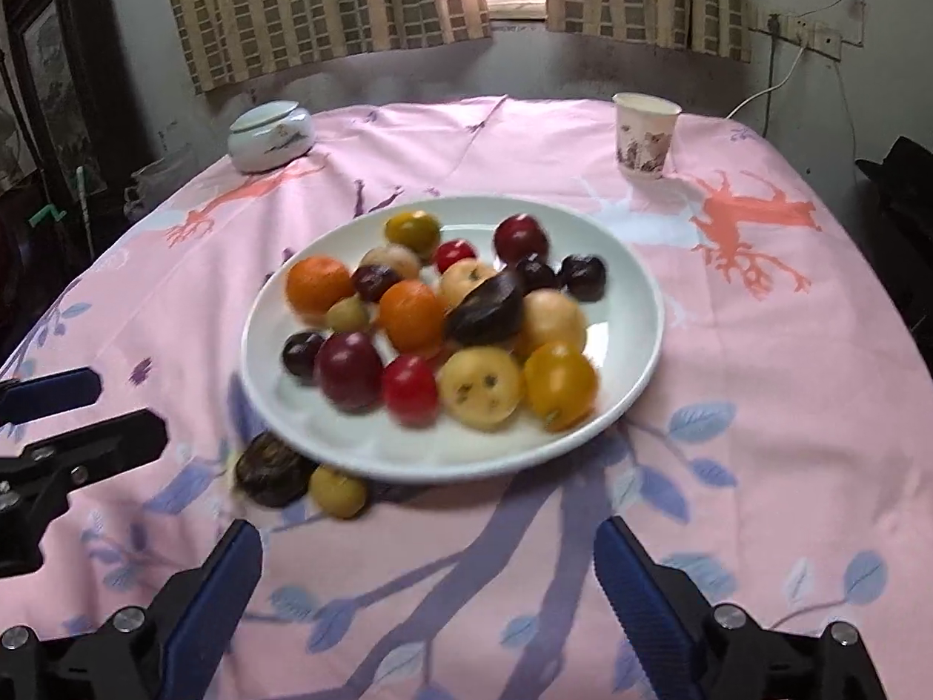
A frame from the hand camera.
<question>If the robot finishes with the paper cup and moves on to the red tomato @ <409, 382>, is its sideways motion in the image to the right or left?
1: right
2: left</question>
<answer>2</answer>
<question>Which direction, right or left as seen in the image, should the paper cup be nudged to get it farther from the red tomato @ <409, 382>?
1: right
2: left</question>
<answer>1</answer>
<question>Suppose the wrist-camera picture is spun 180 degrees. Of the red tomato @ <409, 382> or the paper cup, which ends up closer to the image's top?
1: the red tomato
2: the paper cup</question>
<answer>1</answer>
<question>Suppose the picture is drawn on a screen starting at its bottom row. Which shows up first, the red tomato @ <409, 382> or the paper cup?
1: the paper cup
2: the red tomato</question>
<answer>2</answer>
